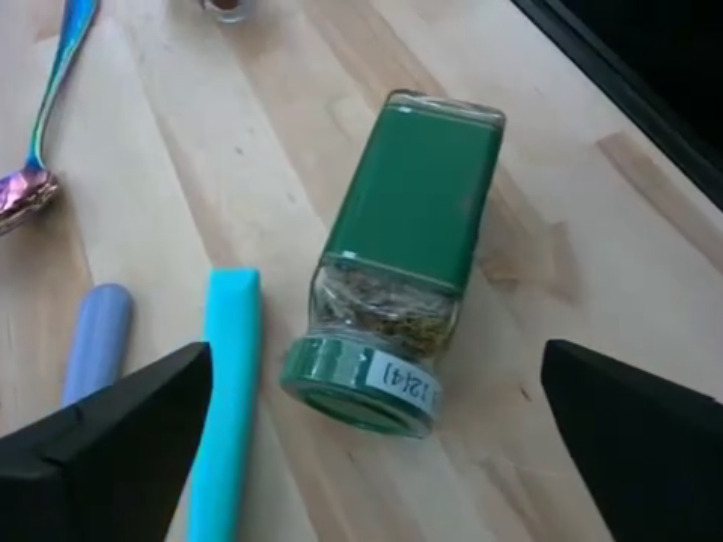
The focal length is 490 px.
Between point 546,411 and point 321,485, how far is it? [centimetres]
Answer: approx. 7.7 cm
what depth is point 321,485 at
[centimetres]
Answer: approx. 15.2 cm
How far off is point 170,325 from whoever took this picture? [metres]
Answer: approx. 0.175 m
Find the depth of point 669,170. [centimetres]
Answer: approx. 20.7 cm
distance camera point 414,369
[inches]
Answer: approx. 5.0 in
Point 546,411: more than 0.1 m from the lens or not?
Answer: yes
